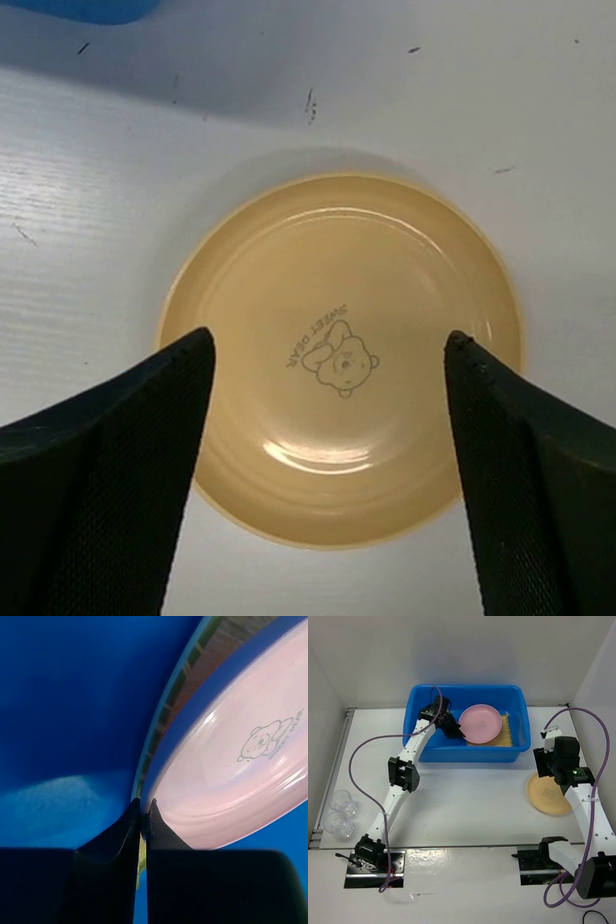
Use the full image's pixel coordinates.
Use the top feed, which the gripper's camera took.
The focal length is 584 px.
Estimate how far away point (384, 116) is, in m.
0.323
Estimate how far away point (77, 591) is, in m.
0.077
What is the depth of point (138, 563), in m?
0.097
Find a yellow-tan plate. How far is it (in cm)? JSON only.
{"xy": [338, 466], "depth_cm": 32.5}
